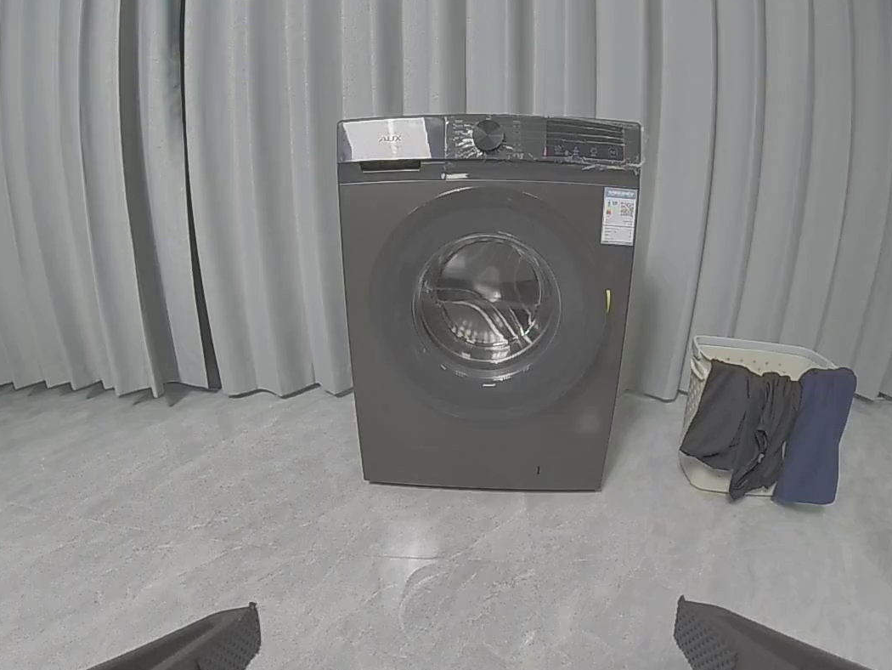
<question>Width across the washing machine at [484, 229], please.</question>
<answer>58.1 centimetres.</answer>
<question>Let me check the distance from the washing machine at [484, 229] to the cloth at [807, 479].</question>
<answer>93.0 centimetres.</answer>
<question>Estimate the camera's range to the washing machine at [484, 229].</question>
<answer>82.4 centimetres.</answer>
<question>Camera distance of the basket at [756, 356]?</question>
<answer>109.6 centimetres.</answer>
